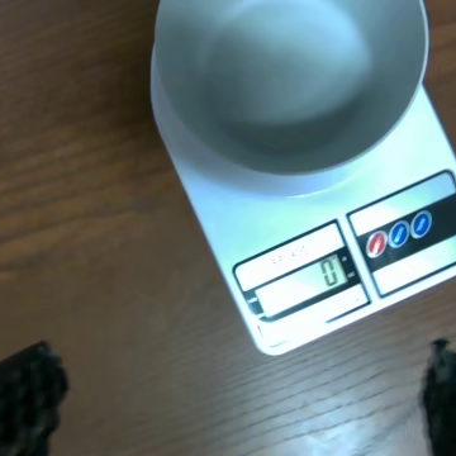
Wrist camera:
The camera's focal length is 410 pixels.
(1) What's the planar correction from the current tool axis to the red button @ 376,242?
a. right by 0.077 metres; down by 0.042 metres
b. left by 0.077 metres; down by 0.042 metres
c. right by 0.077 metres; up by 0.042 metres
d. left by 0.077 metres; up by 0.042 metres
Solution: a.
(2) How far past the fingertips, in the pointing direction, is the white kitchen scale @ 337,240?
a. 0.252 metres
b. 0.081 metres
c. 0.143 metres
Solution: c.
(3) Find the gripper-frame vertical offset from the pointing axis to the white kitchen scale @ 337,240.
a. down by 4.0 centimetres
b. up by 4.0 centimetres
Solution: a.
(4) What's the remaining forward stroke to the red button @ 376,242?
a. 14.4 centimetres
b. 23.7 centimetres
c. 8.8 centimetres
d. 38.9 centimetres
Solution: a.
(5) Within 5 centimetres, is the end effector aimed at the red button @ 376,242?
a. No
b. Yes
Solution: a.
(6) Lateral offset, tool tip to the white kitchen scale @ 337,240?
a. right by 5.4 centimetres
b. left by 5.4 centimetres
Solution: a.
